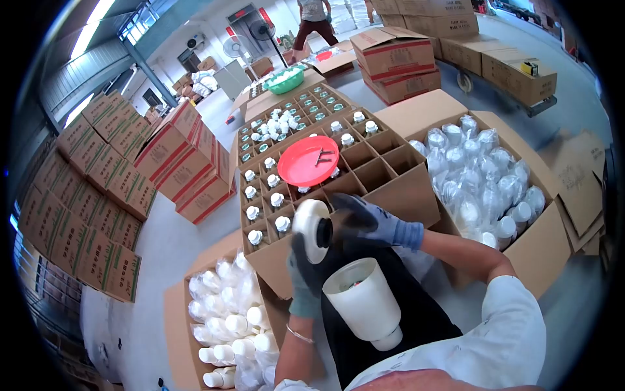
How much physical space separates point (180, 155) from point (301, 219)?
4.806 feet

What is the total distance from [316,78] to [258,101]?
1.790 feet

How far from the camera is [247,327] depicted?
2.350 ft

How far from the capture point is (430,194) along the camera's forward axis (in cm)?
58.7

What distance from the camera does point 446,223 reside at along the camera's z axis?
0.610m

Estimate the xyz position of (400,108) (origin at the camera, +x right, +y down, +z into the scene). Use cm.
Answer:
(57.1, -56.0, 113.2)

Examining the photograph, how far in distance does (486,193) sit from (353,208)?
628 mm

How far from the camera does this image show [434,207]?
59.8cm

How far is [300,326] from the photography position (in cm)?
31.1

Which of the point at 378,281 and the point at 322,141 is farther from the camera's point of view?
the point at 322,141

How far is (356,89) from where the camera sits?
6.659ft

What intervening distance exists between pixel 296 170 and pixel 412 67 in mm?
1248

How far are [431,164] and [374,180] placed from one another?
291 millimetres

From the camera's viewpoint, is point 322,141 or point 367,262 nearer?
point 367,262

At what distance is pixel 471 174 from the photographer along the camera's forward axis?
0.626 metres

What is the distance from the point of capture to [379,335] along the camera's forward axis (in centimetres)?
33.7

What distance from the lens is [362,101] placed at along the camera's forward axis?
202.2 centimetres

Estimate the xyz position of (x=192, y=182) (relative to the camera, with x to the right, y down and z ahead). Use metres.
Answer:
(-1.010, -0.097, 1.463)

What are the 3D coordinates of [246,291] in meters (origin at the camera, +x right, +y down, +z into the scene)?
(-0.274, 0.401, 0.727)

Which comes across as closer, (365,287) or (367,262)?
(365,287)

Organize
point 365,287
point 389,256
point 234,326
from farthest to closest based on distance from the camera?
point 234,326
point 389,256
point 365,287

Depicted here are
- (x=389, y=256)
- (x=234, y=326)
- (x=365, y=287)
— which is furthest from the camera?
(x=234, y=326)

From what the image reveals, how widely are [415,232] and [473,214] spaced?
0.451 meters
